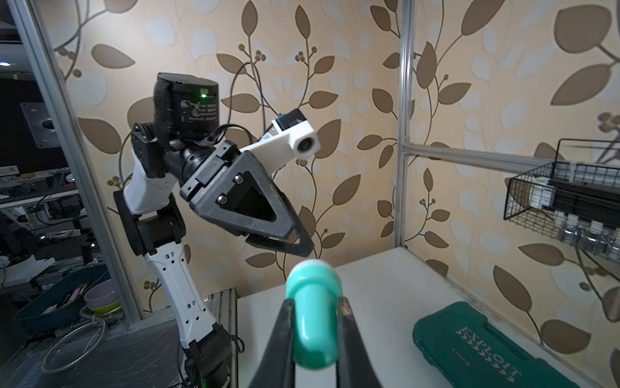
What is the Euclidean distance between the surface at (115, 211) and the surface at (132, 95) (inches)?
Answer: 12.9
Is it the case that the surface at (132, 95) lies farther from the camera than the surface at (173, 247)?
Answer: Yes
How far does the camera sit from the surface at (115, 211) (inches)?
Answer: 26.0
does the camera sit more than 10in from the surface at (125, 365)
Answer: Yes
